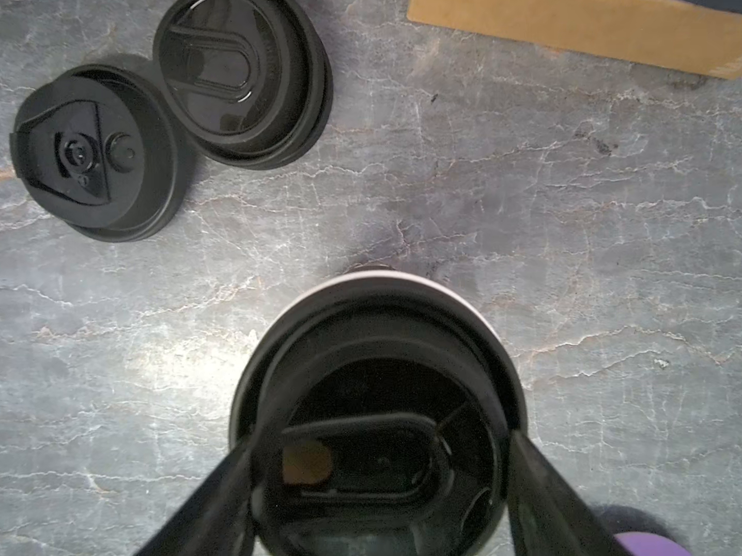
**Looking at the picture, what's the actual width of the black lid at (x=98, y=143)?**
Measured across, the black lid at (x=98, y=143) comes to 8.2cm.

